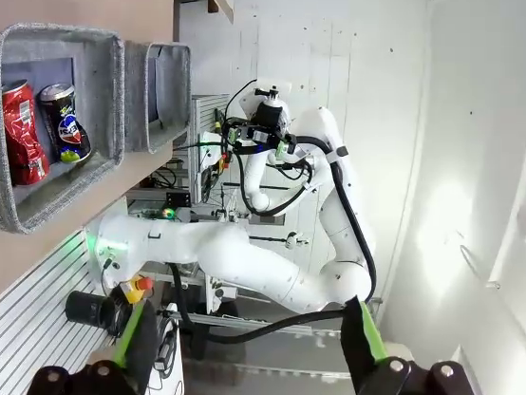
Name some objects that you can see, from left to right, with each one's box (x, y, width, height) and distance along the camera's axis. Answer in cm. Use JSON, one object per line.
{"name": "crushed red soda can", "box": [2, 80, 47, 105], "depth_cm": 35.7}
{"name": "crushed black pepsi can", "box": [39, 84, 52, 79], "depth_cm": 45.1}
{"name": "black cylindrical object", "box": [66, 291, 50, 38], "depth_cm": 76.4}
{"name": "gray fabric bin", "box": [125, 41, 66, 112], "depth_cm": 81.6}

